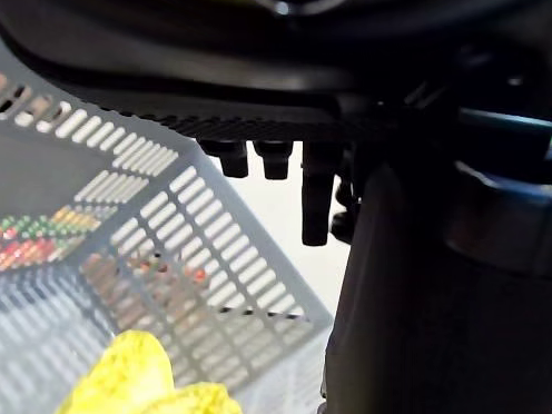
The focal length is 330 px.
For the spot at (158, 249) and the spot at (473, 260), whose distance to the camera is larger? the spot at (158, 249)
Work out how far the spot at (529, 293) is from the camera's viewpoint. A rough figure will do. 45 mm
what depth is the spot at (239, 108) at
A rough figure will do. 71 mm
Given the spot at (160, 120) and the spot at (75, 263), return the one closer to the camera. the spot at (160, 120)
